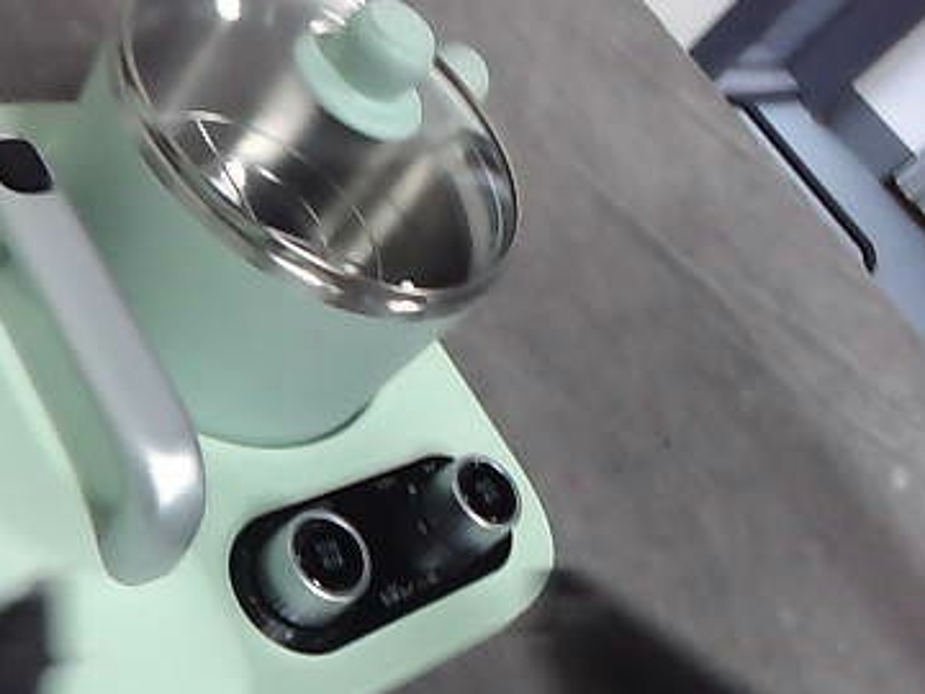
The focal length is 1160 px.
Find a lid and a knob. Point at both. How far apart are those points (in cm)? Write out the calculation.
Lid: pixel (301, 111), depth ≈ 39.9 cm
Knob: pixel (314, 559), depth ≈ 37.3 cm
Gap across the image ≈ 14.8 cm
Depth gap = 39.9 - 37.3 = 2.6 cm
Straight-line distance = √(gap across the image² + depth gap²) = √(14.8² + 2.6²) = 15.0 cm
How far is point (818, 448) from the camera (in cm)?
71.1
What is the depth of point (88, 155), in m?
0.375
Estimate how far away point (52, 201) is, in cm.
33.6
